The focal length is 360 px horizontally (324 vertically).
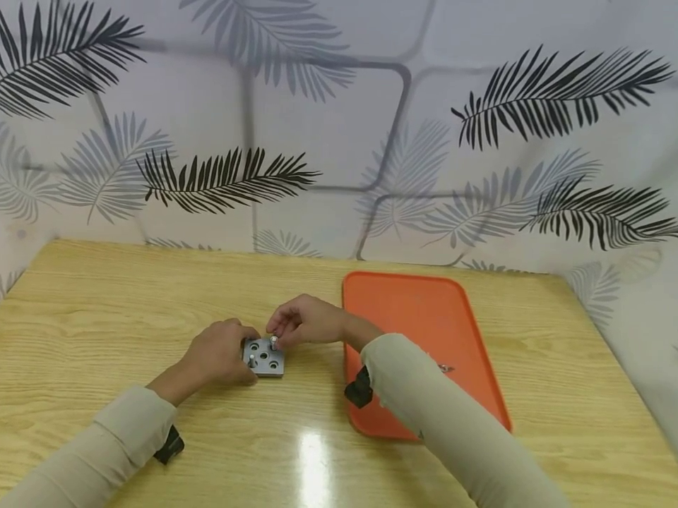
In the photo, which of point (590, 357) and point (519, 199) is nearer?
point (519, 199)

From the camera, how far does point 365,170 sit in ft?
1.757

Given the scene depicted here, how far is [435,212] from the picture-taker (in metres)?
0.616

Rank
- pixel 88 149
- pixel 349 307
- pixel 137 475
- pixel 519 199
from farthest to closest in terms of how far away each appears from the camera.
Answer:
pixel 349 307
pixel 519 199
pixel 88 149
pixel 137 475

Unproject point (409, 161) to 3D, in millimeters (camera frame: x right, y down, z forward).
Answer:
(98, -144, 527)

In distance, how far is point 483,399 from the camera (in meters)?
0.539

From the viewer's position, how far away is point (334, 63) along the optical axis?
0.413 metres

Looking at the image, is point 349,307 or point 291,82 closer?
point 291,82

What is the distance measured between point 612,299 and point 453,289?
255mm

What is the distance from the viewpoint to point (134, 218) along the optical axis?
23.26 inches

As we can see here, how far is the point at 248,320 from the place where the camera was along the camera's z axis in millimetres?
573

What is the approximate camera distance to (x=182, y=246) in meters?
0.670

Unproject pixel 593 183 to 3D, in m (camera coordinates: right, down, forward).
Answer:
(0.363, -0.112, 0.567)

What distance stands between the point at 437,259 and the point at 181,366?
1.622ft

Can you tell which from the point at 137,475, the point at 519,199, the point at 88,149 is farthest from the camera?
the point at 519,199

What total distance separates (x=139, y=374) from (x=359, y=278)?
0.390 metres

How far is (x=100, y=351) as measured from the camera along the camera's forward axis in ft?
1.666

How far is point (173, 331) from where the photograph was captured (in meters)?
0.551

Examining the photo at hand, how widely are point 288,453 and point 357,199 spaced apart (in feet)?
1.322

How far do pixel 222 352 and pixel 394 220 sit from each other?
0.361m

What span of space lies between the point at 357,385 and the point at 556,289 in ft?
1.645

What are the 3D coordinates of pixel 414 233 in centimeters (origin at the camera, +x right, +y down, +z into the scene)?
(13.0, -4.0, 65.6)

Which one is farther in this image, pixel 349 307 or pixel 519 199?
pixel 349 307
